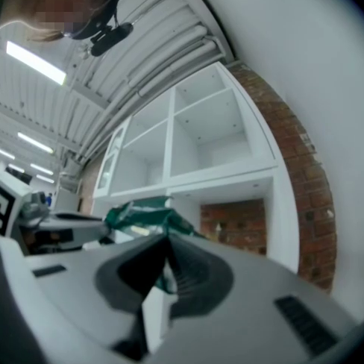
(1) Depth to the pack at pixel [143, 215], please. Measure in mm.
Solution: approximately 136 millimeters
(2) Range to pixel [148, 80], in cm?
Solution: approximately 111.4 centimeters
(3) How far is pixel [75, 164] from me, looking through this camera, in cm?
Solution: approximately 264.5 centimeters
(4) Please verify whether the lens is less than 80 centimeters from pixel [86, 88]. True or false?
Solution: false
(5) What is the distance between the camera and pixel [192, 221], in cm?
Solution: approximately 42.0 centimeters
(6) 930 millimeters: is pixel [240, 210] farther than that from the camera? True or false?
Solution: false
